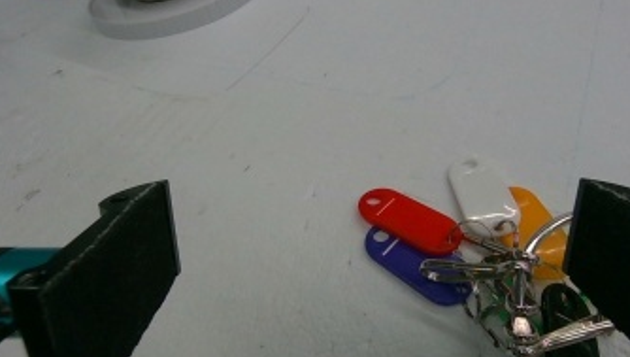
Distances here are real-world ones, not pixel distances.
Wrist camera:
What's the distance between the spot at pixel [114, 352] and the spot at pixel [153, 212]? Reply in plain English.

Looks like 2.7cm.

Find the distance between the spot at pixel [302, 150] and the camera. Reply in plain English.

The depth is 22.1cm.

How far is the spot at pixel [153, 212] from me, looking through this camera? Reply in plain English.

8.4cm or so.

